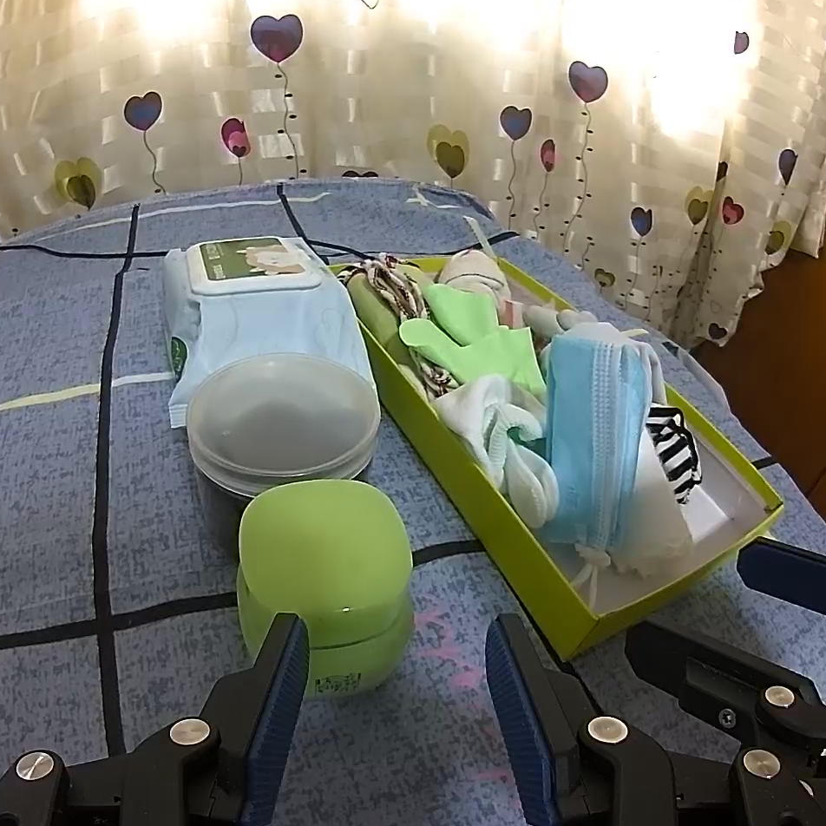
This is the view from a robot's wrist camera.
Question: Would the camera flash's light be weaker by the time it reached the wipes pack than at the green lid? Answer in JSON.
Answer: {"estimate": "yes"}

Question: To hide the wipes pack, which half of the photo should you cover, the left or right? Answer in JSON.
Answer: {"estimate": "left"}

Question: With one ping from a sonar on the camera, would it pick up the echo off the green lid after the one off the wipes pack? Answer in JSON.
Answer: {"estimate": "no"}

